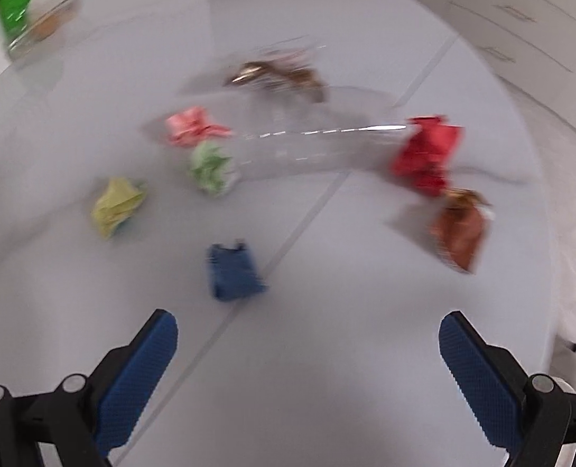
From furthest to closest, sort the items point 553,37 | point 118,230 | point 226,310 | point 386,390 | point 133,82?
point 553,37 → point 133,82 → point 118,230 → point 226,310 → point 386,390

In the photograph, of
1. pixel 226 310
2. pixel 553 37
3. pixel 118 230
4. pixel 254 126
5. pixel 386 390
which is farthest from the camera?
pixel 553 37

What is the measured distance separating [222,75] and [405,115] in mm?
205

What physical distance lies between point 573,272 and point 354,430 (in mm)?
1402

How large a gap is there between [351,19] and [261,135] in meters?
0.27

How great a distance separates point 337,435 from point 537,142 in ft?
5.81

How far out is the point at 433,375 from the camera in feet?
0.65

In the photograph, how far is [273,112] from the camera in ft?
0.99

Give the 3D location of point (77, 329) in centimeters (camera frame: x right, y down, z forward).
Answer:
(-16.9, 7.6, 21.3)

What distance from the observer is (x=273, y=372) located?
0.668 ft

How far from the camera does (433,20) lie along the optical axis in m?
0.41

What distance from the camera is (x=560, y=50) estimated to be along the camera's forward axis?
1047 millimetres

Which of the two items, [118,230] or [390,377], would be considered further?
[118,230]

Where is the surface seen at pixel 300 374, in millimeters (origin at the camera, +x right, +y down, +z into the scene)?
(8, 94, 203)

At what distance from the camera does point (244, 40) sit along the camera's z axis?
14.39 inches

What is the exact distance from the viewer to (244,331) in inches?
8.50

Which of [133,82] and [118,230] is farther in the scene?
[133,82]

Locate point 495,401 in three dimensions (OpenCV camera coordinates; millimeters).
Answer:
(57, 47, 68)

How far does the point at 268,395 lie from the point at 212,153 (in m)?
0.18

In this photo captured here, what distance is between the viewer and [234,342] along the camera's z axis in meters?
0.21

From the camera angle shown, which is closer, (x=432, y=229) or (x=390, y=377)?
(x=390, y=377)

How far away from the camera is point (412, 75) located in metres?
0.34

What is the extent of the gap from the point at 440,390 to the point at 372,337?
6.6 centimetres
